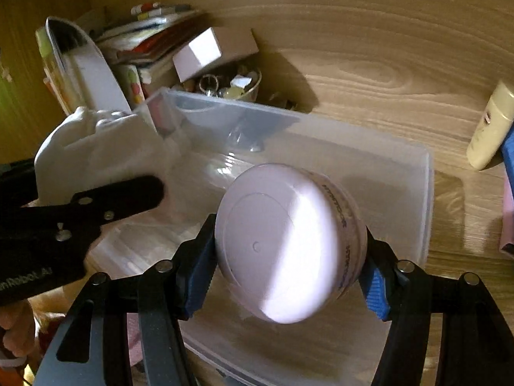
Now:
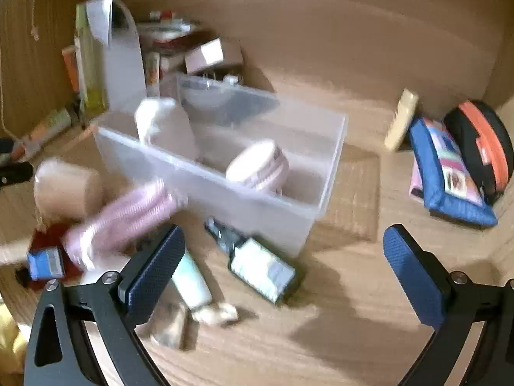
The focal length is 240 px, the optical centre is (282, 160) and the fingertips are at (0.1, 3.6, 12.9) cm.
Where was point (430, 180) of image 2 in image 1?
out of view
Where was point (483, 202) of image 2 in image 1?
out of view
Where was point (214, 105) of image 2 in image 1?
[222, 124]
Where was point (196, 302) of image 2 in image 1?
out of view
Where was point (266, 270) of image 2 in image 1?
out of view
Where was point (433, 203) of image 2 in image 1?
out of view
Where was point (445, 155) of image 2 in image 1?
out of view
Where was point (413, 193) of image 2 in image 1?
[505, 249]
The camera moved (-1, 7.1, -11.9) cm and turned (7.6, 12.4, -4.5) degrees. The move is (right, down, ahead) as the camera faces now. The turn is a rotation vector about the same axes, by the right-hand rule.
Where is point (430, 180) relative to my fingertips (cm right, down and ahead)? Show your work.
In image 1: out of view, so can't triangulate
Estimated depth ≈ 23.5 cm
Right of the camera ≈ 16.8 cm
Down from the camera ≈ 2.2 cm
Offset = (right, down, depth) - fingertips = (16.8, 2.2, 23.5) - (0.1, 3.6, 12.9) = (16.7, -1.4, 10.6) cm
Between the fingers? no
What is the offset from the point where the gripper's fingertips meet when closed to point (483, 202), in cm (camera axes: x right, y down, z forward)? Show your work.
In image 1: out of view, so can't triangulate
Estimated depth ≈ 22.0 cm
Right of the camera ≈ 25.3 cm
Down from the camera ≈ 5.2 cm
Offset = (right, down, depth) - fingertips = (25.3, 5.2, 22.0) - (0.1, 3.6, 12.9) = (25.2, 1.6, 9.1) cm
Between the fingers? no
